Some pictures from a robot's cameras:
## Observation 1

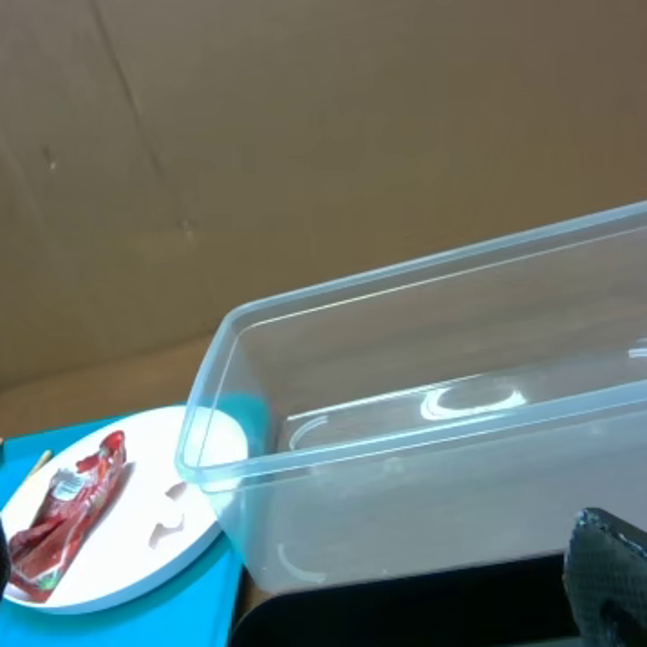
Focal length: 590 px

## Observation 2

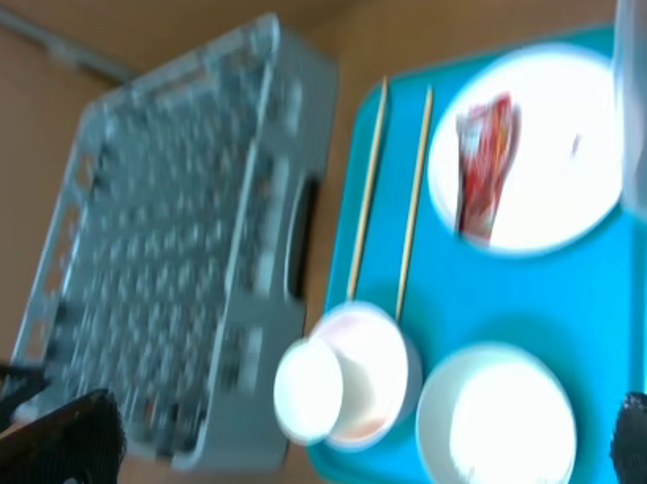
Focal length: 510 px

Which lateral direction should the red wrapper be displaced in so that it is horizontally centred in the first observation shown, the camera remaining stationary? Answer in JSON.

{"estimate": "right"}

